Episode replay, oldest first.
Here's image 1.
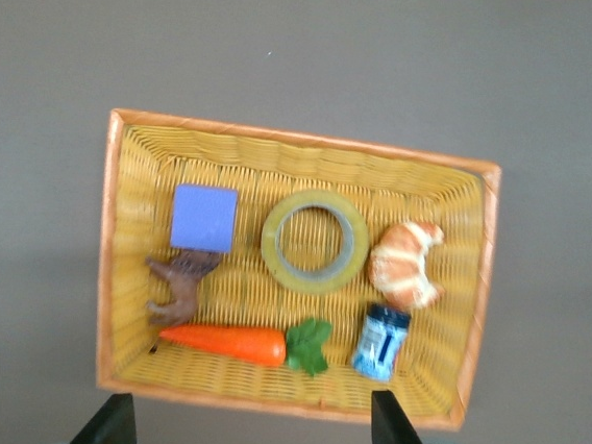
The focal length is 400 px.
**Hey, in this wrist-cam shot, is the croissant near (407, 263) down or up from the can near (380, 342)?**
up

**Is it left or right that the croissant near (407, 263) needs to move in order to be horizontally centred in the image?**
left

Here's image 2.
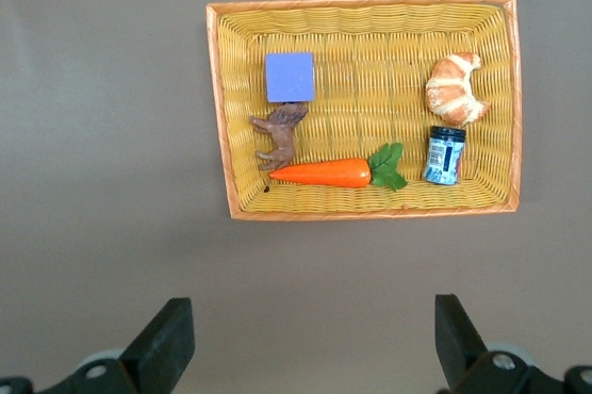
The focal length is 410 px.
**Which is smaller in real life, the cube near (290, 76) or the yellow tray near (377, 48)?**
the cube

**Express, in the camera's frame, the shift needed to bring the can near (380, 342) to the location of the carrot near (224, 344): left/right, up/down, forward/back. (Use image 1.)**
6.7 inches left, 0.2 inches down, 0.3 inches forward

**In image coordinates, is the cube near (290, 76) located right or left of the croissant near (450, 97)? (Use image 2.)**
left

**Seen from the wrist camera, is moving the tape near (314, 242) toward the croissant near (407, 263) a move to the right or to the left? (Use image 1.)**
right

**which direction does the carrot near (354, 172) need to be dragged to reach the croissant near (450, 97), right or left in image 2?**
right

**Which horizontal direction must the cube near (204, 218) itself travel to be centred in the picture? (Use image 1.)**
right

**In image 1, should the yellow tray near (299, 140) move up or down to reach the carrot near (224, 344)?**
down

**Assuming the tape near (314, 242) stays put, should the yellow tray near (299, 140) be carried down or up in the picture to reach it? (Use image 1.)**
down

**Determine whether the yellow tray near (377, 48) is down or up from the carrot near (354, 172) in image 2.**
up

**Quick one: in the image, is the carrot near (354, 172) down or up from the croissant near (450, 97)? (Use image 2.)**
down

